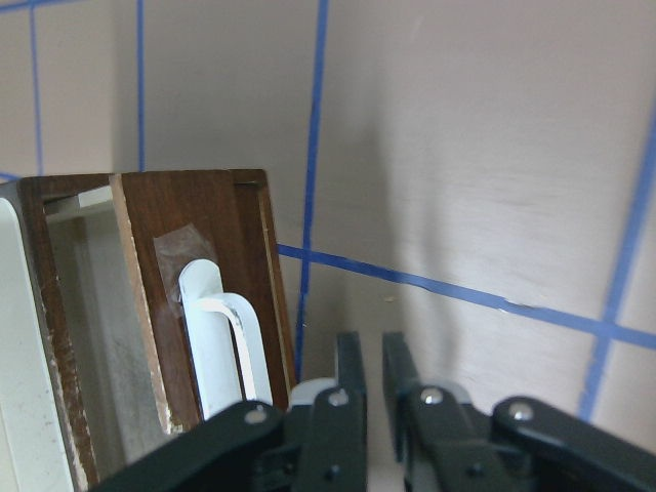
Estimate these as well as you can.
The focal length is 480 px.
From this vantage point, how far off is the spot at (195,417), in cm?

About 26.2 centimetres.

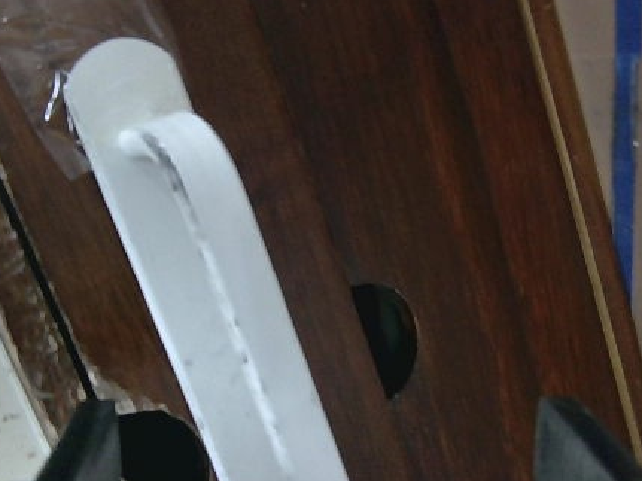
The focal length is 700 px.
From this vantage point, how far off is the spot at (541,94), in cm?

About 24.4 centimetres.

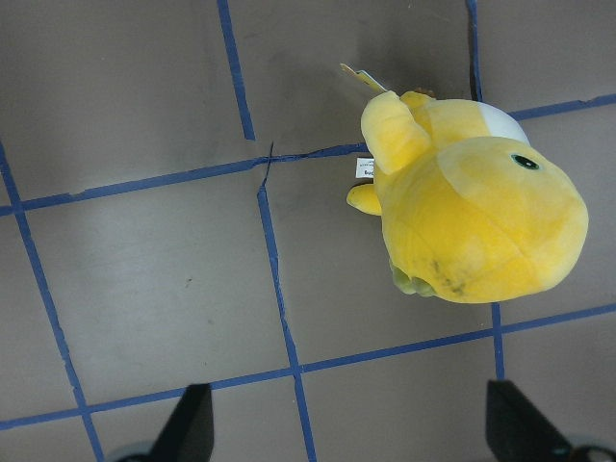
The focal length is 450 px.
From this vantage point, how far off is the spot at (471,443), in cm?

About 54.0 centimetres.

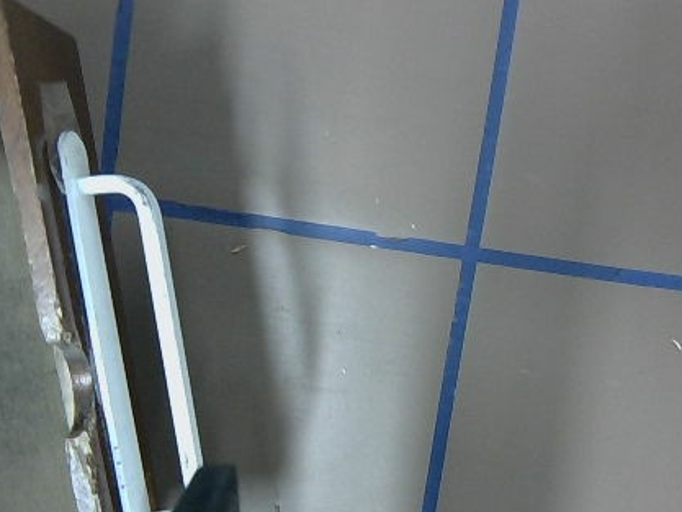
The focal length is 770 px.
From this vantage point, how far off is the spot at (426,391), in cm?

About 50.0 centimetres.

